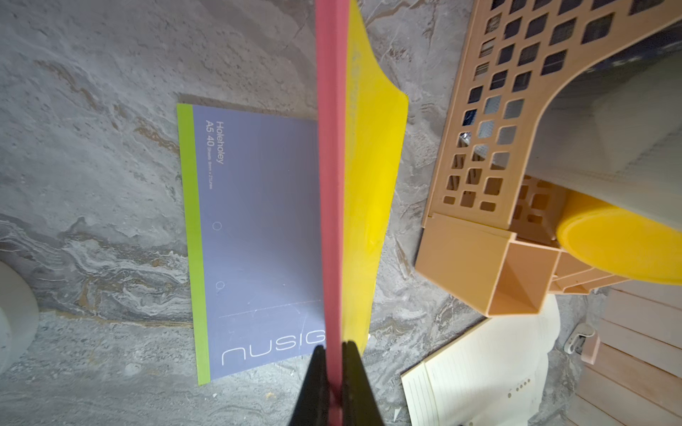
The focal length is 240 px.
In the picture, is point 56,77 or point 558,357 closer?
point 56,77

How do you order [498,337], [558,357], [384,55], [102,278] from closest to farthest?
[102,278] → [384,55] → [498,337] → [558,357]

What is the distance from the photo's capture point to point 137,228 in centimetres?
17.2

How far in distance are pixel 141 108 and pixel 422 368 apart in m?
0.391

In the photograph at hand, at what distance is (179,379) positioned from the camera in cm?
20.3

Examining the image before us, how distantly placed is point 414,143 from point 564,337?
0.530 metres

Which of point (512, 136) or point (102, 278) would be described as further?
point (512, 136)

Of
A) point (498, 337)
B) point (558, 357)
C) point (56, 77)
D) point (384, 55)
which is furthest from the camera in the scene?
point (558, 357)

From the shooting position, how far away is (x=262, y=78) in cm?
18.6

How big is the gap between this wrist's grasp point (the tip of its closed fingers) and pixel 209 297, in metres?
0.147

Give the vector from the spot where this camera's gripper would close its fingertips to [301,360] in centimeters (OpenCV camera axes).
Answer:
(-3.4, 8.6, 15.0)

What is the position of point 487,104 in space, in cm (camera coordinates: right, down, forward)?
(14.2, -9.9, 22.2)

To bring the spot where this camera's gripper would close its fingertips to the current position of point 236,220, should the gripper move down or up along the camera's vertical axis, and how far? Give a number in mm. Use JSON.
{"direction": "up", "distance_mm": 48}

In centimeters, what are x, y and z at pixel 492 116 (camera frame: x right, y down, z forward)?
(14.3, -8.6, 21.6)

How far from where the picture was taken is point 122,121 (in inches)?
6.24

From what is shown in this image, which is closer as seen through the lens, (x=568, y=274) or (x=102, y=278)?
(x=102, y=278)

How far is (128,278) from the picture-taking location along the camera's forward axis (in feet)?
0.577

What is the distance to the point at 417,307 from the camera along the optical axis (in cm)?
29.8

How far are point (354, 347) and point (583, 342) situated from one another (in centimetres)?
64.4

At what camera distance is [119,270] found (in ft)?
0.566

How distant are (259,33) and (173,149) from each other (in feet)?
0.337

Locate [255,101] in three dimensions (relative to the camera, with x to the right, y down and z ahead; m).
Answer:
(-0.062, -0.085, 0.187)

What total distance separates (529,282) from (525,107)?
0.516 feet

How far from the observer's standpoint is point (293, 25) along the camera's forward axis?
0.615 feet

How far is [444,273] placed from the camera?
0.785ft

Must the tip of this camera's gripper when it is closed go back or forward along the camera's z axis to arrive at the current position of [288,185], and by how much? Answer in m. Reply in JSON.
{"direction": "forward", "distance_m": 0.113}

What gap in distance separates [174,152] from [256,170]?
0.188ft
